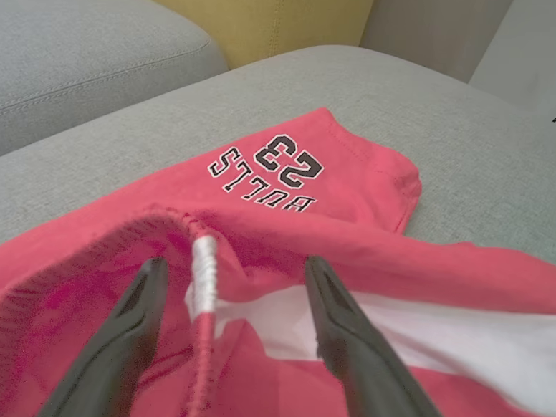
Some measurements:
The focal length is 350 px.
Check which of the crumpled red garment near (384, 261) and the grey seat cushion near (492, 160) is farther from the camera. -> The grey seat cushion is deeper.
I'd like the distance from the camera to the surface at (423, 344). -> I'd estimate 13.3 cm.
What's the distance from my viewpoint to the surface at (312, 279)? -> About 9.6 cm from the camera.
